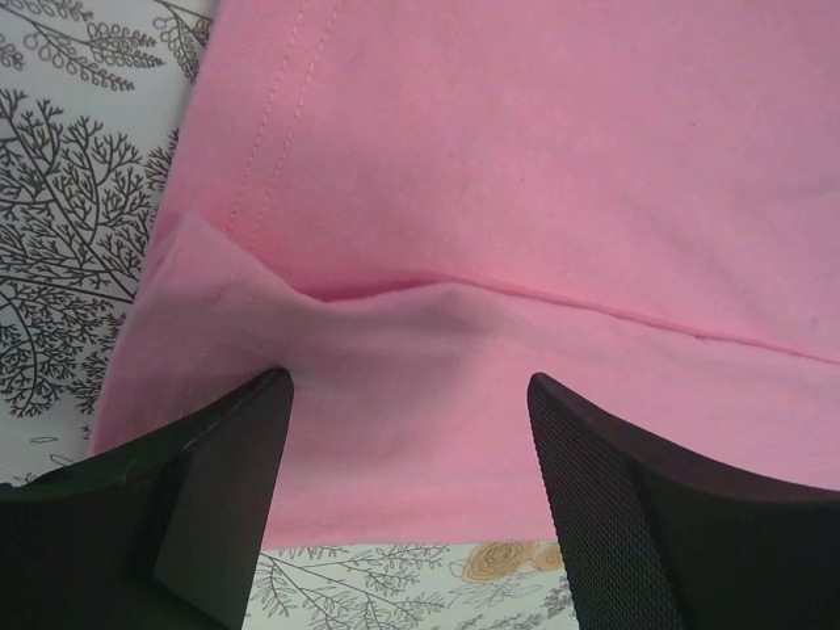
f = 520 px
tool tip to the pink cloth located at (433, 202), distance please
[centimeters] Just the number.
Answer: 5.1
